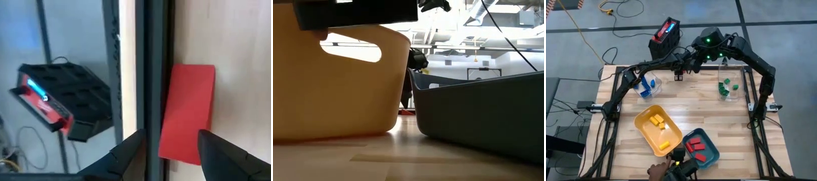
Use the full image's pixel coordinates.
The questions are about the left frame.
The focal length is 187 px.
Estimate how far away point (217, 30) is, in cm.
11.2
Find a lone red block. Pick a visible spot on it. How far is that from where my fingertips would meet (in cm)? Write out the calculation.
Where the fingertips would meet: at (174, 137), depth ~ 11.0 cm
Lone red block: at (189, 112), depth ~ 11.8 cm
Forward = object depth - fingertip depth = 11.8 - 11.0 = 0.8 cm
Right of the fingertips ~ 1.0 cm
Down from the fingertips ~ -1.5 cm
Straight-line distance = sqrt(forward**2 + right**2 + down**2) = sqrt(0.8**2 + 1.0**2 + (-1.5)**2) = 2.0 cm
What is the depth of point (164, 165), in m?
0.144
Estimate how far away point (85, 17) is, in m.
1.198
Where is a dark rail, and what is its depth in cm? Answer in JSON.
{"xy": [154, 68], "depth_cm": 12.0}
